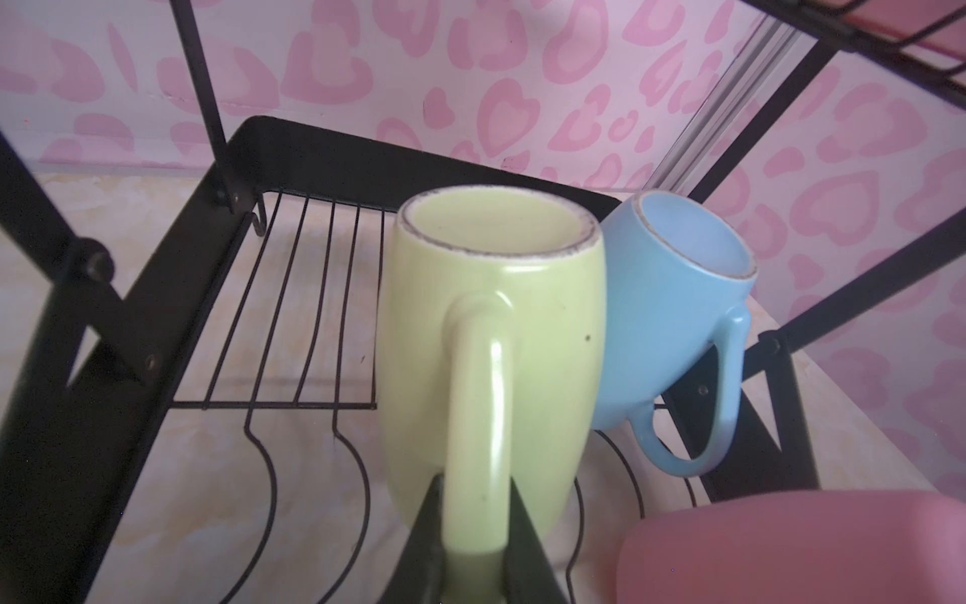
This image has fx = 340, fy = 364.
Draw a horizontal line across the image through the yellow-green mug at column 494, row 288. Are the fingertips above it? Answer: No
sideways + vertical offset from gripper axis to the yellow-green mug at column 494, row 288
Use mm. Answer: 5 mm right / 56 mm up
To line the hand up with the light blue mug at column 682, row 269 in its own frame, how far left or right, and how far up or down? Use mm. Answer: 81 mm right / 39 mm up
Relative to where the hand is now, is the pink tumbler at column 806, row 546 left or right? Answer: Right
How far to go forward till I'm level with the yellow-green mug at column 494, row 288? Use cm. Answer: About 0.8 cm
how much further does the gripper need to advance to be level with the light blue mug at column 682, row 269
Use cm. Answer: About 5.9 cm
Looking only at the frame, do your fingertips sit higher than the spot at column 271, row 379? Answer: No
